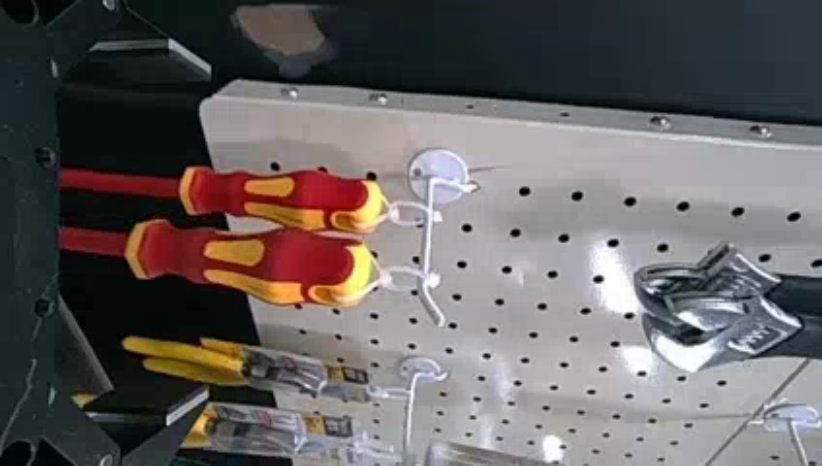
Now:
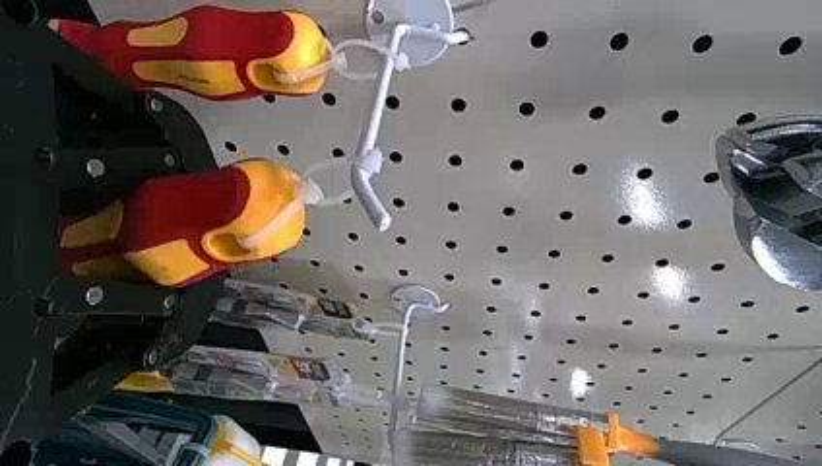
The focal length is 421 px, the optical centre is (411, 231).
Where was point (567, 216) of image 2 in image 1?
[543, 307]
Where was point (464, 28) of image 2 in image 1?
[474, 180]
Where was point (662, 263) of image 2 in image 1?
[615, 344]
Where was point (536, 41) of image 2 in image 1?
[522, 192]
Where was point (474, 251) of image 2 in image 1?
[470, 331]
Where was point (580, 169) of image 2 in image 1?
[552, 274]
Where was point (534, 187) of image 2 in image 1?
[519, 286]
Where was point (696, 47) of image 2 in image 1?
[626, 203]
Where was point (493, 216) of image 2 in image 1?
[487, 305]
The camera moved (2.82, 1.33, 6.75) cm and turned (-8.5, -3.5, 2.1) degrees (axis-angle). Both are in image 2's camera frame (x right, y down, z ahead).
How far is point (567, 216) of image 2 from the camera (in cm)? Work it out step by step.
Match in image 1: (543, 307)
Lens distortion: small
Without the rotation = (543, 307) rotated by (8.5, 3.5, -2.1) degrees = (571, 239)
Shift in y = 239 - 216 = 23 px
Pixels from centre = 239 - 231 = 8 px
Depth = (focal length · move down - pixels from centre · move ahead) / shift = (421 · 1.33 - 8 · 6.75) / 23 = (559.93 - 54) / 23 = 505.93 / 23 = 22.0 cm
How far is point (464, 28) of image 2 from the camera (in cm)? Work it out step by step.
Match in image 1: (474, 180)
Lens distortion: small
Without the rotation = (474, 180) rotated by (8.5, 3.5, -2.1) degrees = (500, 111)
Shift in y = 111 - 28 = 83 px
Pixels from centre = 111 - 231 = -120 px
Depth = (focal length · move down - pixels from centre · move ahead) / shift = (421 · 1.33 - (-120) · 6.75) / 83 = (559.93 - (-810)) / 83 = 1369.93 / 83 = 16.5 cm
